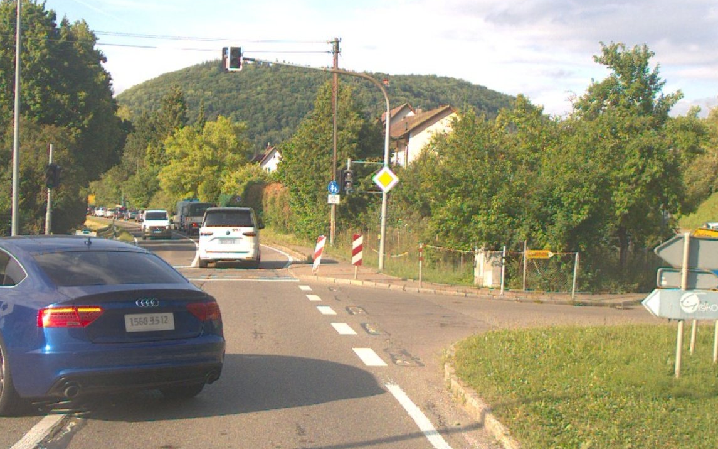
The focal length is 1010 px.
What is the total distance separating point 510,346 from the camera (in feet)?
38.6

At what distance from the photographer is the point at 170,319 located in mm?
7740

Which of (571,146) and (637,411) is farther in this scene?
(571,146)

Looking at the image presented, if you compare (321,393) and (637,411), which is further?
(321,393)

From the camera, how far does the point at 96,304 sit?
7346 millimetres

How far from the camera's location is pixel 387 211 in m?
44.7

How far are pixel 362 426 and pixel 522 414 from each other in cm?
125

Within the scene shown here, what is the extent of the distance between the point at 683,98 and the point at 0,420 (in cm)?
2458

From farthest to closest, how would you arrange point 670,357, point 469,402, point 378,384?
point 670,357
point 378,384
point 469,402

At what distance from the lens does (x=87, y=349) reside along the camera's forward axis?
23.7 feet

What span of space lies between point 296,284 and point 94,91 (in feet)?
160

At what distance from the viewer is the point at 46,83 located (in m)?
67.8

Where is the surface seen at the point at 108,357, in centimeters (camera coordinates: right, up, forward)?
(-182, -92, 729)

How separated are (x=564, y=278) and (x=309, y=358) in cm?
1686

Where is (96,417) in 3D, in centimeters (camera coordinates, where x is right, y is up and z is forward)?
(-205, -144, 778)

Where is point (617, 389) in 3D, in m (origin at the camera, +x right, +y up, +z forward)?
(2.36, -1.44, 9.47)

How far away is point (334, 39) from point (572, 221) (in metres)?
26.6

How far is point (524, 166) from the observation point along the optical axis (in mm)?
34507

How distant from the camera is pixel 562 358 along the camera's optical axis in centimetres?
1132

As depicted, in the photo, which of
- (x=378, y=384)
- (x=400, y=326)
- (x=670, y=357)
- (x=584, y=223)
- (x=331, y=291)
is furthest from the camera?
(x=584, y=223)

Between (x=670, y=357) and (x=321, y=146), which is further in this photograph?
(x=321, y=146)

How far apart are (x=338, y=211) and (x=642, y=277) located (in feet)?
87.3

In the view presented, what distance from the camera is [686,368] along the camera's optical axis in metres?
11.5
